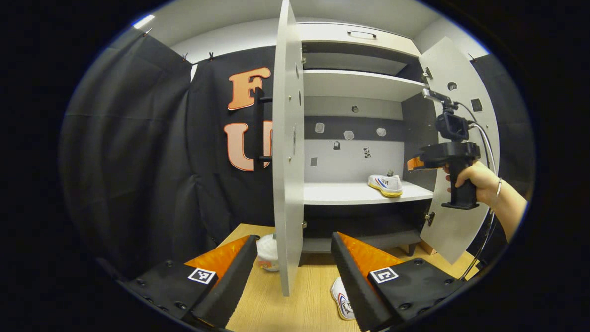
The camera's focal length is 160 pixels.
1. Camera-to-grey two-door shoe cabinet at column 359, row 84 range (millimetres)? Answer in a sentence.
The grey two-door shoe cabinet at column 359, row 84 appears at a camera distance of 431 mm.
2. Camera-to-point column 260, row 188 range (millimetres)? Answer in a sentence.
Point column 260, row 188 appears at a camera distance of 727 mm.
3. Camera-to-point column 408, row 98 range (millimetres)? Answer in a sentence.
Point column 408, row 98 appears at a camera distance of 459 mm.
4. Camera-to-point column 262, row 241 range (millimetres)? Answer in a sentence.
Point column 262, row 241 appears at a camera distance of 506 mm.
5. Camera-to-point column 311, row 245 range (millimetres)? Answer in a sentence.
Point column 311, row 245 appears at a camera distance of 458 mm.
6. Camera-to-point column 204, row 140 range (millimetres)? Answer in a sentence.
Point column 204, row 140 appears at a camera distance of 740 mm.
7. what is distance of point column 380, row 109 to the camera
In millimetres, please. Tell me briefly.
Point column 380, row 109 sits 545 mm from the camera.
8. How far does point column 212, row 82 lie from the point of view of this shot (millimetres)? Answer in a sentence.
Relative to the camera, point column 212, row 82 sits at a depth of 724 mm.
